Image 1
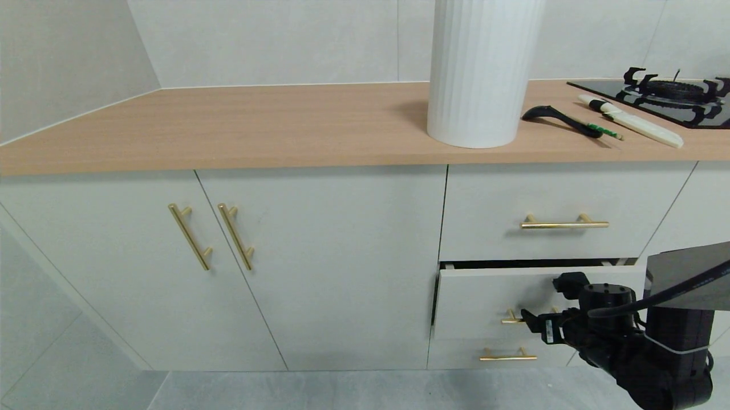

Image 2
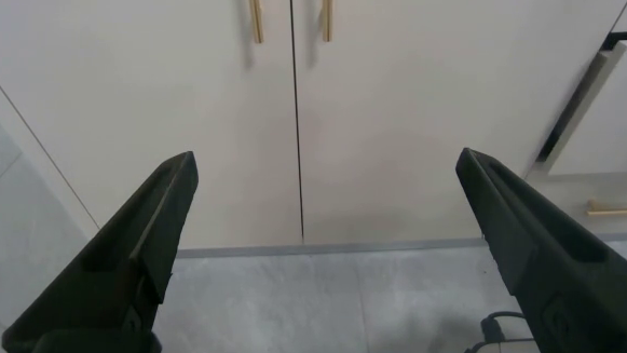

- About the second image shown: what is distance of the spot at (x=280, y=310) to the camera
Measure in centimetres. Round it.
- 77 centimeters.
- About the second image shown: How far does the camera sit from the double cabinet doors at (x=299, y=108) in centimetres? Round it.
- 52 centimeters, roughly.
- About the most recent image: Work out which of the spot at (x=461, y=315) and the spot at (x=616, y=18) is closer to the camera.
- The spot at (x=616, y=18) is closer to the camera.
